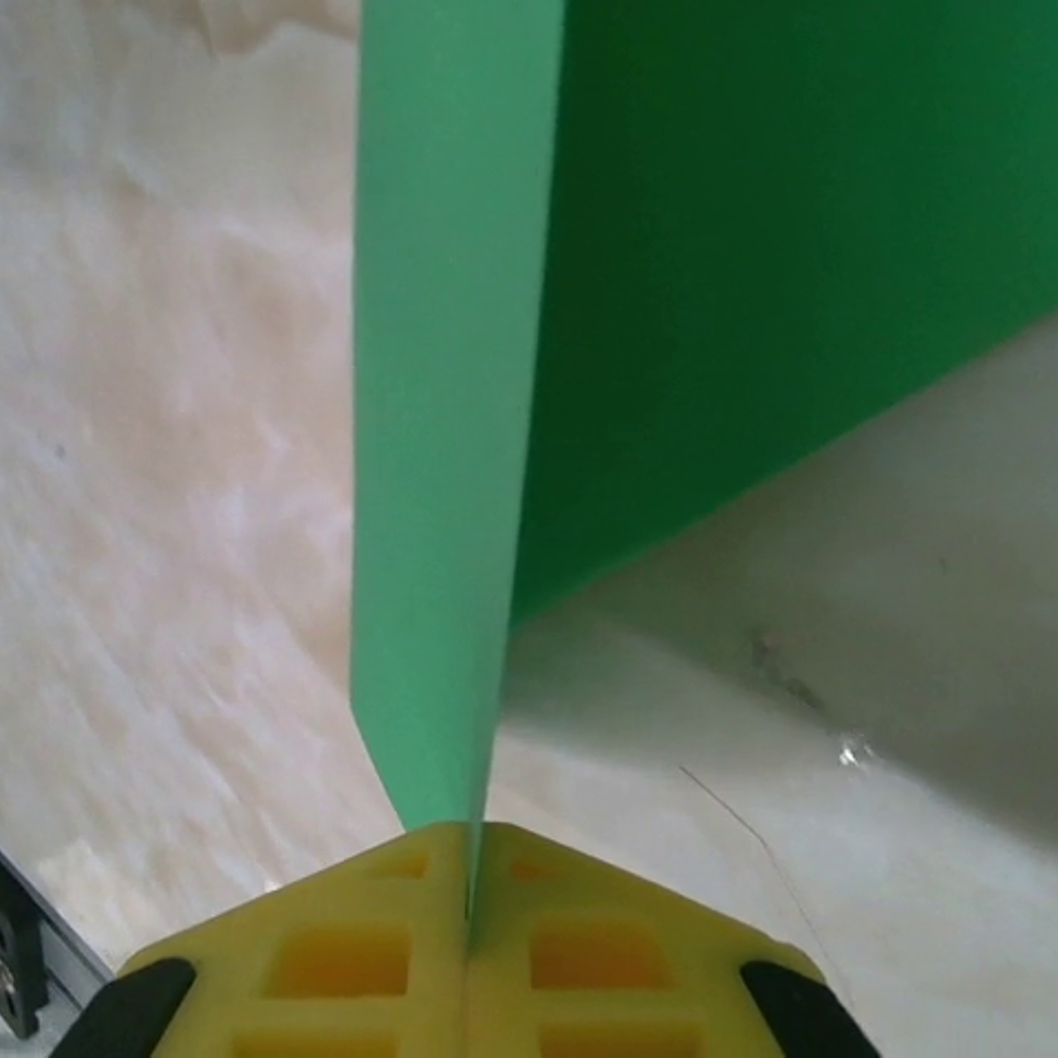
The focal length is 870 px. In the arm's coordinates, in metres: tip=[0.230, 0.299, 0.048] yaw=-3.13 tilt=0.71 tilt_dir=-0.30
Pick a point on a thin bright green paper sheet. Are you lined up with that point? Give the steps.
Thin bright green paper sheet: pixel (807, 203)
Where the gripper would land if lowered straight down: (647, 733)
Error right in the image ≈ 0.017 m
Error up in the image ≈ 0.069 m
Image right, in the arm's axes = (cos(yaw), sin(yaw)) = (cos(-3.13), sin(-3.13)) = (-1.000, -0.012)
Image up, in the arm's axes = (-sin(yaw), cos(yaw)) = (0.012, -1.000)
Move = error right · image right + error up · image up = 0.017 · (-1.000, -0.012) + 0.069 · (0.012, -1.000) = (-0.016, -0.069) m
New position = tip + move = (0.230, 0.299) + (-0.016, -0.069) = (0.214, 0.230) m
Distance to move = √((-0.016)² + (-0.069)²) = 0.071 m
Lined up (within 0.02 m)? 0.071 ≥ 0.02, so no
